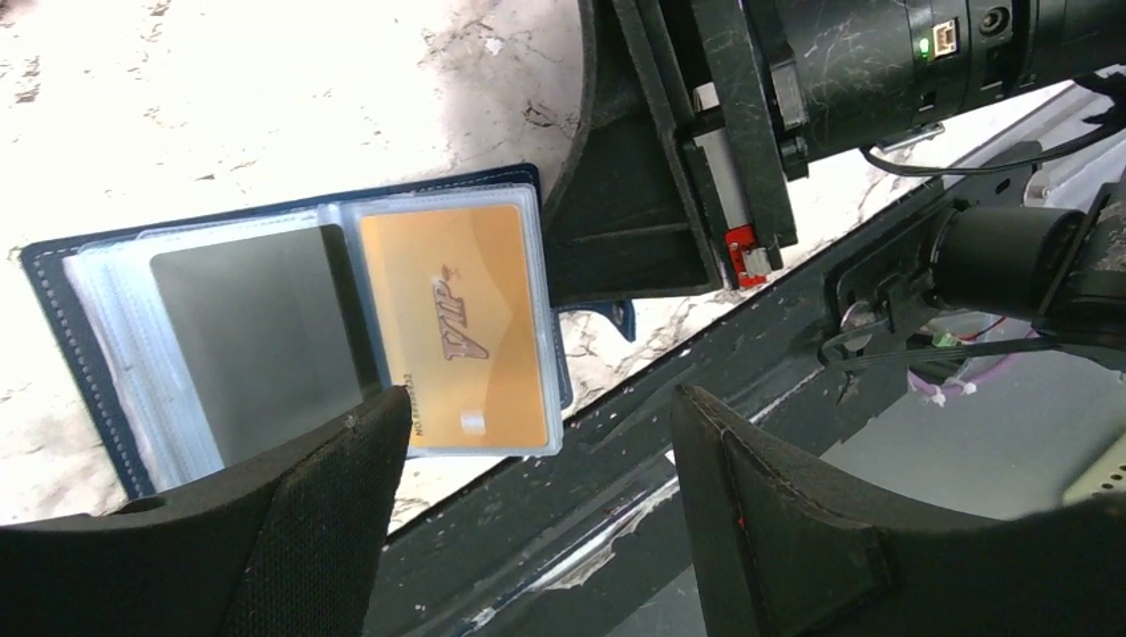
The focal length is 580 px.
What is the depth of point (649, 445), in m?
0.29
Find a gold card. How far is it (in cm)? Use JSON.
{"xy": [448, 361], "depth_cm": 19.9}
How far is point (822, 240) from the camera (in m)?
0.31
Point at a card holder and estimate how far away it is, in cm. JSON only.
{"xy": [158, 458], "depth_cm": 18.5}
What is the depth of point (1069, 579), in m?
0.04
